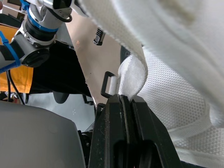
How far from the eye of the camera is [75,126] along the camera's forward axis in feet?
0.99

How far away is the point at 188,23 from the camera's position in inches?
4.29

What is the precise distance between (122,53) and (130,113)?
0.14 metres

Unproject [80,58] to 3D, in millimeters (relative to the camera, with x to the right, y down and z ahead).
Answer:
(-74, -61, 323)

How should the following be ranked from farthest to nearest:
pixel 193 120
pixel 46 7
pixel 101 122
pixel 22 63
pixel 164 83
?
pixel 22 63 → pixel 46 7 → pixel 164 83 → pixel 193 120 → pixel 101 122

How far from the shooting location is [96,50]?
27.5cm

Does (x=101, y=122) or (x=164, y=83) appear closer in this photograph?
(x=101, y=122)

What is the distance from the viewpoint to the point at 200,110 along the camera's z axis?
0.09 m

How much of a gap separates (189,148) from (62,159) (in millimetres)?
222

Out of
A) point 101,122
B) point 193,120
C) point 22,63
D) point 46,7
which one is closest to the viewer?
point 101,122

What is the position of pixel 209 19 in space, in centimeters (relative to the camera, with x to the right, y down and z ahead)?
(8.0, -5.3, 11.1)

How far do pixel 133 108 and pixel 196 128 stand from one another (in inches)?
1.94

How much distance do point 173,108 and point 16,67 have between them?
33.2cm

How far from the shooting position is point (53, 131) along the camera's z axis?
10.30 inches

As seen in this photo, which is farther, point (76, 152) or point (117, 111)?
point (76, 152)

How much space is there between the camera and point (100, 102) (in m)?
0.25

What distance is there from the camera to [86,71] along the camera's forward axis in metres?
0.29

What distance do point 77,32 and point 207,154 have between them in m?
0.35

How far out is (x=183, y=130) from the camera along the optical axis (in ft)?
0.30

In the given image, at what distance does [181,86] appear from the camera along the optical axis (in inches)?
3.88

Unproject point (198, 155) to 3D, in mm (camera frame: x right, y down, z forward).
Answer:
(56, 45, 87)

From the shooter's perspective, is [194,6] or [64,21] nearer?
[194,6]

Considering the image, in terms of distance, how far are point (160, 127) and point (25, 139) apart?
246mm
